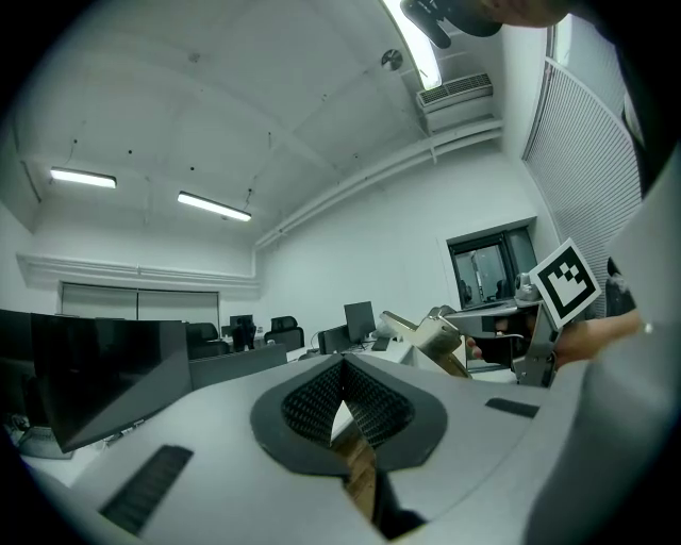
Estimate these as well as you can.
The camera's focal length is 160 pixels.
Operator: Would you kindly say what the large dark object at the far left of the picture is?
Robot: A computer monitor.
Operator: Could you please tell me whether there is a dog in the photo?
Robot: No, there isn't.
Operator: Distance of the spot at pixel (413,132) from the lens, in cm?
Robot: 185 cm.
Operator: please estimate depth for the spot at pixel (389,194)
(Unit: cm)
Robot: 222 cm.
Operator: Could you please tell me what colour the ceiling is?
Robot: The ceiling is white.
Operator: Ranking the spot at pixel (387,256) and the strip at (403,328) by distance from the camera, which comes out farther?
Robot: The spot at pixel (387,256).
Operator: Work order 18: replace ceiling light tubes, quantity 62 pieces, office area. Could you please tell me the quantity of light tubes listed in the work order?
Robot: 62 pieces.
